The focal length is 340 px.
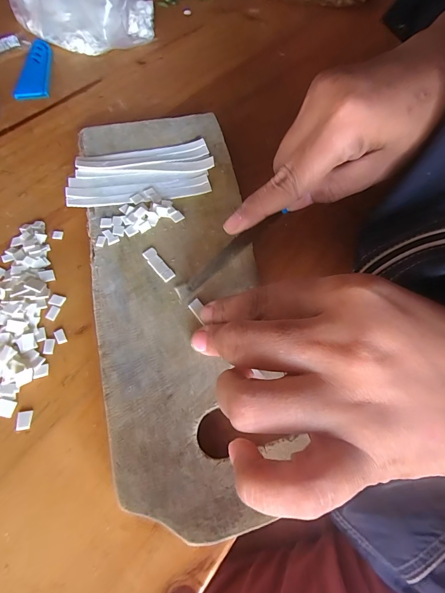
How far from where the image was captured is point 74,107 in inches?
11.08

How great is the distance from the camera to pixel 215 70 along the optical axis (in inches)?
12.15

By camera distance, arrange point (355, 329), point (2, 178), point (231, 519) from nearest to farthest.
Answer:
point (355, 329) < point (231, 519) < point (2, 178)

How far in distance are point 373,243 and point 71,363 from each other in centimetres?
17.8

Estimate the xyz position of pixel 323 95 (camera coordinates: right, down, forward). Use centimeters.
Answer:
(5.2, -10.4, 16.5)

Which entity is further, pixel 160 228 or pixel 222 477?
pixel 160 228

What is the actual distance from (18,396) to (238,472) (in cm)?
12.9

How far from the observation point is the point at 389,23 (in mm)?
309

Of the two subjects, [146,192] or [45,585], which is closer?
[45,585]

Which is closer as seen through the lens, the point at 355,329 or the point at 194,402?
the point at 355,329

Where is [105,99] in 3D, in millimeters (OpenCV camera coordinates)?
(-103, -175, 288)

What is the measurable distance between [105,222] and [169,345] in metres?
0.092

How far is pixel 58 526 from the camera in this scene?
0.158m

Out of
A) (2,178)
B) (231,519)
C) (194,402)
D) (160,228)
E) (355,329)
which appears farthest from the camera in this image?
(2,178)

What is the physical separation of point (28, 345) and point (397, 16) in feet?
1.363

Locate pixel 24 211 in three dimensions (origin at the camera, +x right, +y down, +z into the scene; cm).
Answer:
(-13.7, -5.9, 23.4)

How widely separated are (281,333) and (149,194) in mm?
145

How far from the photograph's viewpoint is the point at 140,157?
237mm

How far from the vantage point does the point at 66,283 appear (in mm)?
210

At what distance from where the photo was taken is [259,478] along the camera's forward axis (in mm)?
108

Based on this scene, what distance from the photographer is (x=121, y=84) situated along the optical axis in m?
0.300

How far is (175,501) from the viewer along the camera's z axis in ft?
0.494

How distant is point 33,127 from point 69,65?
10.2cm
